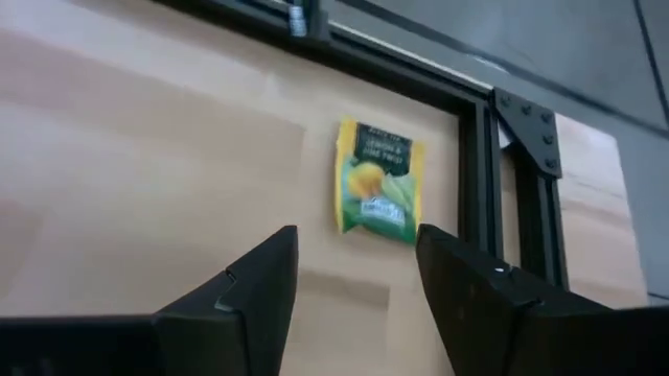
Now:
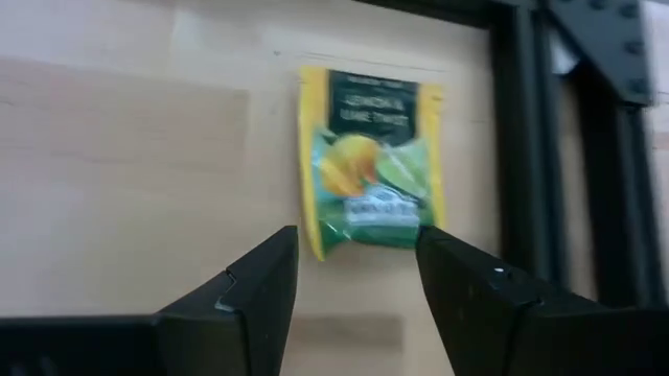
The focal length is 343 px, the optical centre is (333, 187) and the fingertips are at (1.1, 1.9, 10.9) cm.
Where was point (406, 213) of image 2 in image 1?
[397, 216]
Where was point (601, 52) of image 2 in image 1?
[527, 140]
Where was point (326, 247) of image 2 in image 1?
[346, 227]
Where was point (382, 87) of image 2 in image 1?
[389, 138]
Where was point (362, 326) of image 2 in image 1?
[360, 289]
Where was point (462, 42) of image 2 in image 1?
[441, 120]
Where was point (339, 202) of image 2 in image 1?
[356, 201]
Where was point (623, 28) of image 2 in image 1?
[542, 127]
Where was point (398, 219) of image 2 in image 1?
[392, 219]
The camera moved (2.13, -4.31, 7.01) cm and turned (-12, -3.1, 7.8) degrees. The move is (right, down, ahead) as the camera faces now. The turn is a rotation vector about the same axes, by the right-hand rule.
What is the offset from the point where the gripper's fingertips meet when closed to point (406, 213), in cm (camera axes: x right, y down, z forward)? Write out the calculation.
In image 1: (397, 216)
Lens distortion: small
Without the rotation = (397, 216) rotated by (12, 3.1, -7.8) degrees = (415, 134)
Parallax in y = 134 − 213 = -79 px
Pixels from centre = 134 − 187 = -53 px
Depth = (focal length × move down − pixels from centre × move ahead) ÷ parallax = (343 × (-4.31) − (-53) × 7.01) ÷ (-79) = (-1478.33 − (-371.53)) ÷ (-79) = -1106.8 ÷ (-79) = 14.0 cm
Right of the camera = (x − centre x) × depth ÷ focal length = (406 − 333) × 14.0 ÷ 343 = 3.0 cm
Down from the camera = (y − centre y) × depth ÷ focal length = (213 − 187) × 14.0 ÷ 343 = 1.1 cm
Offset = (right, down, depth) − fingertips = (3.0, 1.1, 14.0) − (1.1, 1.9, 10.9) = (1.9, -0.8, 3.1) cm
Between the fingers? no
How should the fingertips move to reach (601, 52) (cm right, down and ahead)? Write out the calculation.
In image 1: (527, 140)
Lens distortion: small
Without the rotation = (527, 140) rotated by (12, 3.1, -7.8) degrees = (551, 30)
Parallax in x = 551 − 601 = -50 px
Pixels from centre = 551 − 333 = 218 px
Depth = (focal length × move right − pixels from centre × move ahead) ÷ parallax = (343 × 2.13 − 218 × 7.01) ÷ (-50) = (730.59 − 1528.18) ÷ (-50) = -797.59 ÷ (-50) = 16.0 cm
Right of the camera ≈ 12.7 cm
Down from the camera ≈ -6.4 cm
Offset = (right, down, depth) − fingertips = (12.7, -6.4, 16.0) − (1.1, 1.9, 10.9) = (11.6, -8.3, 5.1) cm
Between the fingers? no
